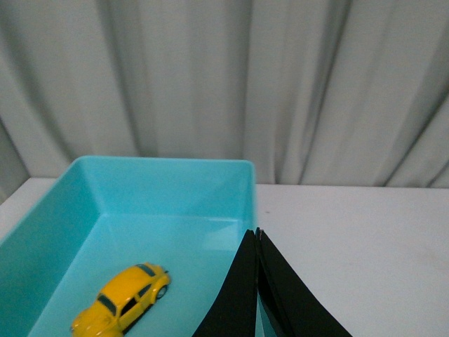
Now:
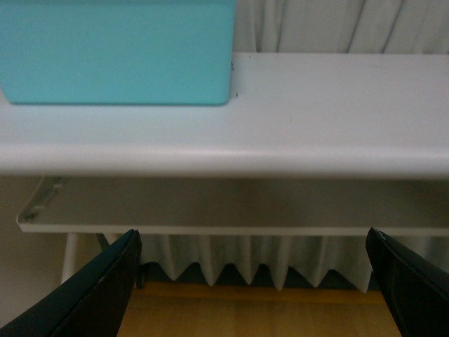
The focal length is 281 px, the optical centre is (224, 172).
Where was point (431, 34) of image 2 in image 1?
out of view
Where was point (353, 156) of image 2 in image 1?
out of view
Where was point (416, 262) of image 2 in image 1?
on the gripper
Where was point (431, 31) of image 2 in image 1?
out of view
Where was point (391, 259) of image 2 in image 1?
on the gripper
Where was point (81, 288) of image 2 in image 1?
on the gripper
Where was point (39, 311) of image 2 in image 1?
on the gripper
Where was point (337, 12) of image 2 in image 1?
out of view
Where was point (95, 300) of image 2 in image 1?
on the gripper
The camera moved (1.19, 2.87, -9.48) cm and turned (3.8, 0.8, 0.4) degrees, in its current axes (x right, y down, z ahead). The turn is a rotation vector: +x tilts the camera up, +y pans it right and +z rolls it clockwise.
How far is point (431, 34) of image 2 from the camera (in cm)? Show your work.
Same point in image 1: out of view, so can't triangulate
Depth by eye ~ 53.4 cm
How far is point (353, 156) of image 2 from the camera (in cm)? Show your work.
Same point in image 1: out of view, so can't triangulate
Depth by eye ~ 25.4 cm
